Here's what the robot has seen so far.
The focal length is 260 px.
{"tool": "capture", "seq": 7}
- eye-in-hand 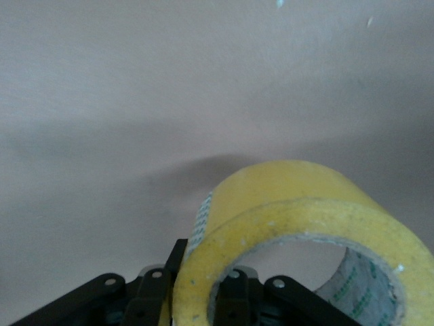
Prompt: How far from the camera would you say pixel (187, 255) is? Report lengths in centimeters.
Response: 11.2 cm

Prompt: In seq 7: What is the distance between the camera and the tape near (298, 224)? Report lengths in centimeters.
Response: 9.8 cm

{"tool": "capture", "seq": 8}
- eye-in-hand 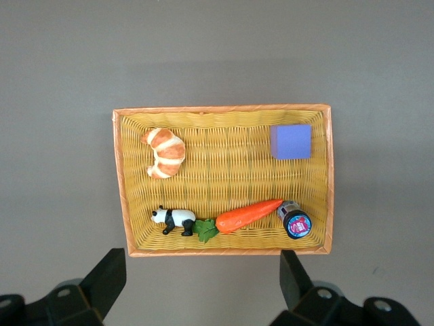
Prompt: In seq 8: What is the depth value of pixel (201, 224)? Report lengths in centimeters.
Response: 53.7 cm

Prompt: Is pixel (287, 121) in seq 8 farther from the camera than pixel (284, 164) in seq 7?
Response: yes

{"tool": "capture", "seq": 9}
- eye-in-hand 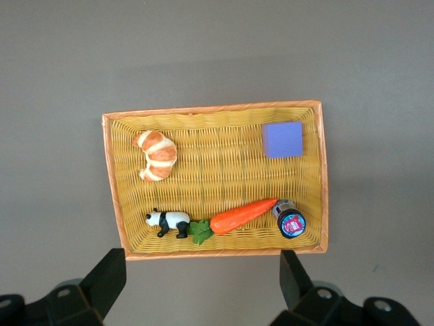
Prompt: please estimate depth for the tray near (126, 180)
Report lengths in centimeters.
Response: 52.2 cm

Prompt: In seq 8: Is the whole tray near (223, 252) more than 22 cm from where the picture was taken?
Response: yes

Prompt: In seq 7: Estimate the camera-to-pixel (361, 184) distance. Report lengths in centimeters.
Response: 23.5 cm

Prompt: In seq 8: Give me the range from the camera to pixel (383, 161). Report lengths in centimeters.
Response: 54.4 cm

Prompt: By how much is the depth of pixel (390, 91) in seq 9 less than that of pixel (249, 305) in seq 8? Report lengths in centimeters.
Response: 8.0 cm

